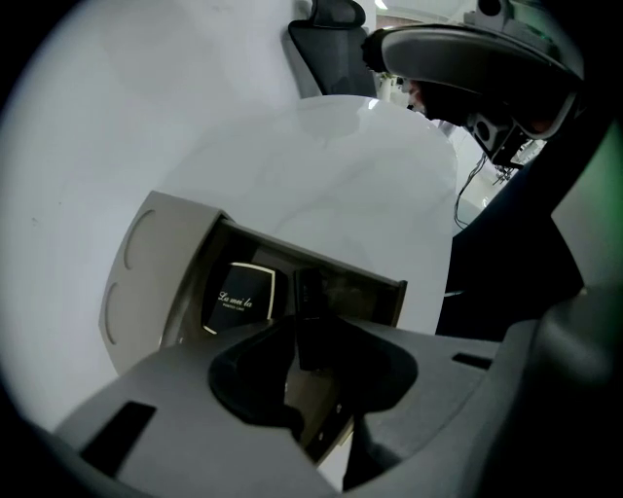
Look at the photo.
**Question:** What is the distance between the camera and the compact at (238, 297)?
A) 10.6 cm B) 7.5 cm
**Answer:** A

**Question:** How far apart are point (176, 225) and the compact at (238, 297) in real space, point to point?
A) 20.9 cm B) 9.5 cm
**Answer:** B

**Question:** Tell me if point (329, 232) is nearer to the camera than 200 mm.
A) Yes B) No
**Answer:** A

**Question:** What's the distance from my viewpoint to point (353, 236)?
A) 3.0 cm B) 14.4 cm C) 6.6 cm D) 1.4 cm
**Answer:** B

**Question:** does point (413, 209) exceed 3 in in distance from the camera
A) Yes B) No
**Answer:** A

